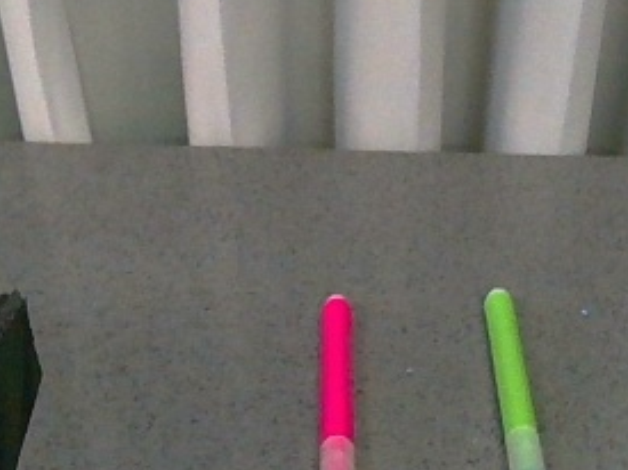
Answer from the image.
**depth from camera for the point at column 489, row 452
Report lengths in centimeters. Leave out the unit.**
42.9

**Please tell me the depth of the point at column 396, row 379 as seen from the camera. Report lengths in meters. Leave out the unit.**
0.466

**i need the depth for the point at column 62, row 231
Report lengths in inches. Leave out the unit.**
22.6

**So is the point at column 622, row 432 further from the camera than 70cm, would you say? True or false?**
false

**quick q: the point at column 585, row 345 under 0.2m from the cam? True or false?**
false

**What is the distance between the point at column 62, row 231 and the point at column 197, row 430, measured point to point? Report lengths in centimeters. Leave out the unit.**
19.1

